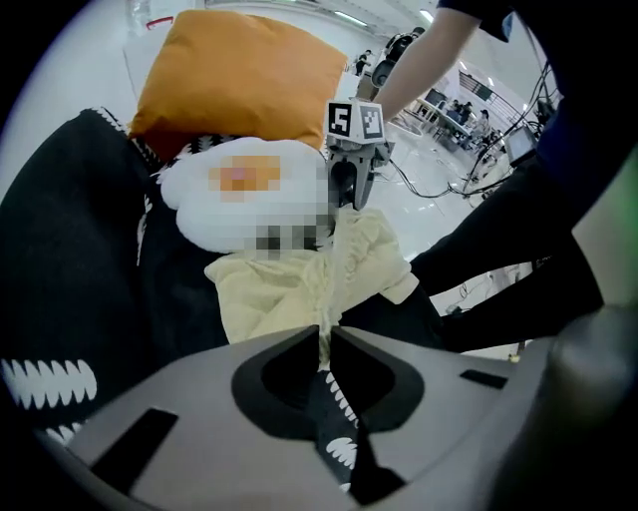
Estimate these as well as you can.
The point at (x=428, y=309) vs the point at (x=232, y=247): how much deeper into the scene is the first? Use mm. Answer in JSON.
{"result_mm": 54}
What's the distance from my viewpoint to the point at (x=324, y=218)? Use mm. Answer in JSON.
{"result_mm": 282}
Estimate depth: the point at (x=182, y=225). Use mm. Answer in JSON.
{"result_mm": 190}
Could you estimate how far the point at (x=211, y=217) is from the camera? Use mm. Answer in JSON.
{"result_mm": 203}
